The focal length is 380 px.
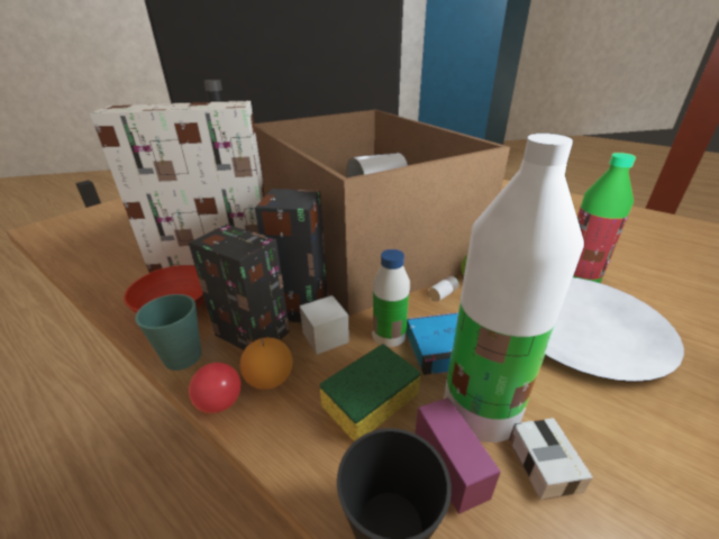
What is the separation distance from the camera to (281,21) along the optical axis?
2.992 ft

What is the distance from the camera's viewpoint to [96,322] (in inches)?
23.50

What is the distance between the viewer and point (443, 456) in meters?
0.355

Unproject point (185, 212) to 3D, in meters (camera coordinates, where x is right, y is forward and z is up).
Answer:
(-0.279, 0.605, 0.091)

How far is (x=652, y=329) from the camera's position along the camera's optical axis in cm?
54.1

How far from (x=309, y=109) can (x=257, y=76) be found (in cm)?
15.0

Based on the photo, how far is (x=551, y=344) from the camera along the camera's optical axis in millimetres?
525

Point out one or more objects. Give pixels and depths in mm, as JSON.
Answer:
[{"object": "bottle", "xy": [513, 291], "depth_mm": 305}, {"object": "box", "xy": [296, 244], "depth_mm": 504}]

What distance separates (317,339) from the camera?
510 mm

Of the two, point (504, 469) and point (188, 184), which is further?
point (188, 184)

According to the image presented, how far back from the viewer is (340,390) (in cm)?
42.2

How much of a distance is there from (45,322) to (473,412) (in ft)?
6.098

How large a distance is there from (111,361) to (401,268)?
1.367 m

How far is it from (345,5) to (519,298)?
0.920 m

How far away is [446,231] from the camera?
0.618 meters

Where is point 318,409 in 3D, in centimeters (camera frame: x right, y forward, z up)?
(-4.9, 44.8, -16.7)

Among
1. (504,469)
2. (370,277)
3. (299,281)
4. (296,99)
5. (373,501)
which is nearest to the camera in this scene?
(373,501)

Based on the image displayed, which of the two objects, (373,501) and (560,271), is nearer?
(560,271)
